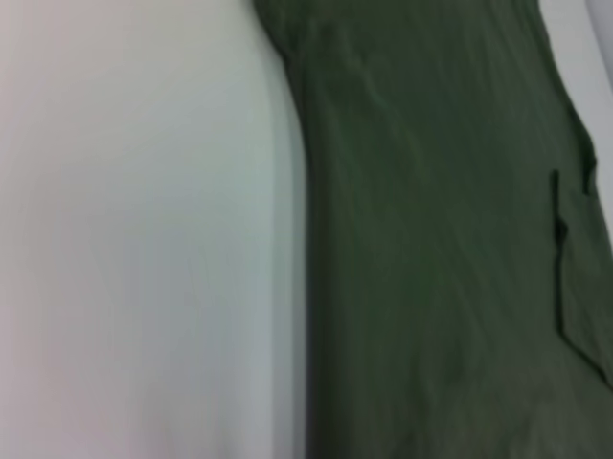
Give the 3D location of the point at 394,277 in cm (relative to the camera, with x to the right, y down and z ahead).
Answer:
(4.6, 2.2, 28.8)

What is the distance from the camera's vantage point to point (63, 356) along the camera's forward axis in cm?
15.9

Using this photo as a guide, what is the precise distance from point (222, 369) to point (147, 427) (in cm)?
3.4

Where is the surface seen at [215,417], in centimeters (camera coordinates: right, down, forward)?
(-2.7, 6.0, 19.0)

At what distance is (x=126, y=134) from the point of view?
0.198 m

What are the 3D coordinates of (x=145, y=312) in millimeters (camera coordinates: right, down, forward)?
(-48, 25, 182)

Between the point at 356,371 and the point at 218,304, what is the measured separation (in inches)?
2.88

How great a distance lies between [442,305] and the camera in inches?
12.47

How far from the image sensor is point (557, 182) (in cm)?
54.5

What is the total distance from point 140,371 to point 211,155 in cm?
8.9

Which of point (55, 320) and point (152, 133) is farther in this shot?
point (152, 133)

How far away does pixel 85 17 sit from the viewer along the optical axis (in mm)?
200

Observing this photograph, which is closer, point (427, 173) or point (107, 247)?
point (107, 247)

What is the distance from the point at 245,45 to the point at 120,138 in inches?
3.67

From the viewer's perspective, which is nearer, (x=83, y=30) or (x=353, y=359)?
(x=83, y=30)

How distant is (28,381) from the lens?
15.0 cm

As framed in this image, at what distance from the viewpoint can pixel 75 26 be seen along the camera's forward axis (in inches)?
7.72

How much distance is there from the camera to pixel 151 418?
17.3 centimetres

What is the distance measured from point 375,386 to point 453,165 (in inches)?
7.40

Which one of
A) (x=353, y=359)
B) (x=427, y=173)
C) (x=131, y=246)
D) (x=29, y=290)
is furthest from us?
(x=427, y=173)

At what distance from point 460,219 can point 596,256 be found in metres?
0.259

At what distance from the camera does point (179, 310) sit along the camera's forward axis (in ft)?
0.631

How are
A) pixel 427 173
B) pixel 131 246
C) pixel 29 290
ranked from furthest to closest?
pixel 427 173 > pixel 131 246 > pixel 29 290
